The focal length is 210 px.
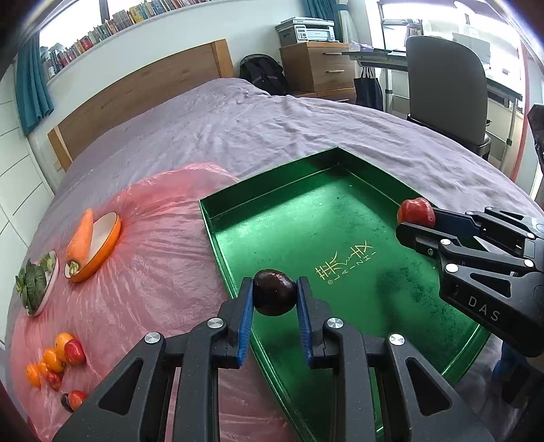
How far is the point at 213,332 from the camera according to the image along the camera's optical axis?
0.228 ft

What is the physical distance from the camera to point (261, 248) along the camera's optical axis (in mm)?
220

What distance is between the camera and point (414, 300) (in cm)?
14.5

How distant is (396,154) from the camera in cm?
29.5

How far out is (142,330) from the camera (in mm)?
160

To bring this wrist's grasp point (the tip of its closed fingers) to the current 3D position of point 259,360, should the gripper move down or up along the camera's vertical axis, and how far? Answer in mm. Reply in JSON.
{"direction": "down", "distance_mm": 48}

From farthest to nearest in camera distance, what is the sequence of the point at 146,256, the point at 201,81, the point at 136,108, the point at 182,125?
the point at 201,81, the point at 136,108, the point at 182,125, the point at 146,256

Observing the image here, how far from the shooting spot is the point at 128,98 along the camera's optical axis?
3.262 feet

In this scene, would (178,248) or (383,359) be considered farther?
(178,248)

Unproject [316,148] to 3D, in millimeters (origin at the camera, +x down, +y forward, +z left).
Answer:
(-150, 357, -79)

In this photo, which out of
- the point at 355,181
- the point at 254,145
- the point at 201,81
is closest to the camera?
the point at 355,181

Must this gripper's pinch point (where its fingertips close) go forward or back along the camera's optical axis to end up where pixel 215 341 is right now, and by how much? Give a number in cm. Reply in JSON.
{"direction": "back", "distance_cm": 6.2}

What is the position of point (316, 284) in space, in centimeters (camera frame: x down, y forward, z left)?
(4.8, 17.9, -3.8)

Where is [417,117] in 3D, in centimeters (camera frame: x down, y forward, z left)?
(-54.5, 72.2, -69.7)

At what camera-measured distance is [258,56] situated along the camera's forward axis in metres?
1.23

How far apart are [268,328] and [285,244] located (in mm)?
90

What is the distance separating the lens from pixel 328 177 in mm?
291

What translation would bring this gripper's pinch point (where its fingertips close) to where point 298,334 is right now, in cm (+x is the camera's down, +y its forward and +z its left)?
(4.7, 2.0, -2.0)

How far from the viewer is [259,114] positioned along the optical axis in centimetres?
62.5

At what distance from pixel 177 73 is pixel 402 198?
5.290 feet

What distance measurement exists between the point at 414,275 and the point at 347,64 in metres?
1.80

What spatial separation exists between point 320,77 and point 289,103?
0.98m

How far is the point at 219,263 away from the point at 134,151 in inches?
31.56

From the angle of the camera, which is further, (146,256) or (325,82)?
(325,82)

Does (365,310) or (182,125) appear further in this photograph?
(182,125)

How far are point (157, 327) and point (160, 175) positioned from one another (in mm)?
264

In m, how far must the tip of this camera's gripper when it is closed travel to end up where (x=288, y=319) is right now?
0.05
